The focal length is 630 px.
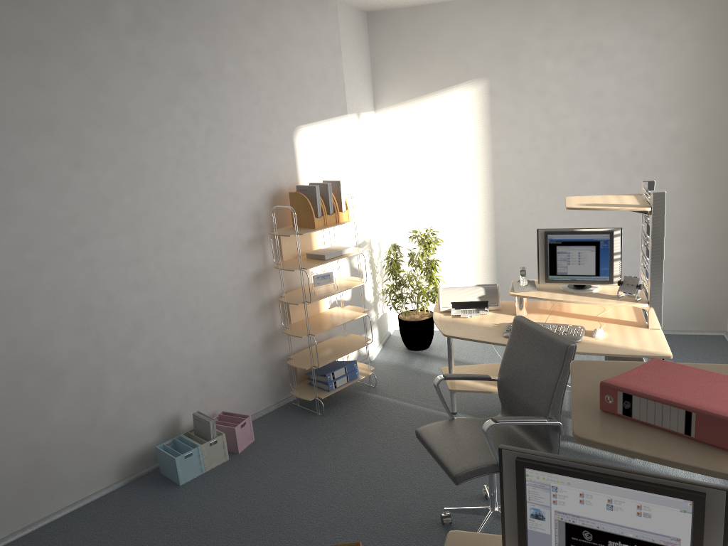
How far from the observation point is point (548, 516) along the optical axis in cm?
159

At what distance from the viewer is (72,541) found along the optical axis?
3.51 m

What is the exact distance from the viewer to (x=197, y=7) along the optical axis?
4.05 meters

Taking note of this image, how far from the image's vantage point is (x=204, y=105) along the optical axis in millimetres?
4159

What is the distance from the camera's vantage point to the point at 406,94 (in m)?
5.71

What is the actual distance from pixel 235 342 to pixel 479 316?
175cm

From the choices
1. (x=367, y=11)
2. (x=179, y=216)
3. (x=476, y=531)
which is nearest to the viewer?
(x=476, y=531)

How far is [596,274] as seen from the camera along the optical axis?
406 centimetres

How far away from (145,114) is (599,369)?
10.5 feet

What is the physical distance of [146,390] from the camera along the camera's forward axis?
13.4 feet

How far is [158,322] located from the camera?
4101 millimetres

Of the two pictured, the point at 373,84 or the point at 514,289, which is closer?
the point at 514,289

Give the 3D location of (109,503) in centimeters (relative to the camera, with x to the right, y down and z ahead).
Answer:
(-155, 140, 384)

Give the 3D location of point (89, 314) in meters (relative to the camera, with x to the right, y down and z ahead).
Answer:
(-1.64, 0.25, 3.76)

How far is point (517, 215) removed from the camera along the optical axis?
18.7ft

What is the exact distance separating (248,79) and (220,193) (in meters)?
0.82

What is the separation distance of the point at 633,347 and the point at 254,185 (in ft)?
8.89

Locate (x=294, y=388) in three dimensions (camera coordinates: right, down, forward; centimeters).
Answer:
(-53, 89, 485)

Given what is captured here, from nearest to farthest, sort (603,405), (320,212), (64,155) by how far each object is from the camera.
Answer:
1. (603,405)
2. (64,155)
3. (320,212)

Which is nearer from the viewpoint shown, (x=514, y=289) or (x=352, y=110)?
(x=514, y=289)

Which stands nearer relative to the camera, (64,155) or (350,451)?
(64,155)

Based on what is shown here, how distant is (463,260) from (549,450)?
312 centimetres

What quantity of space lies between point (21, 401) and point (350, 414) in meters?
2.17
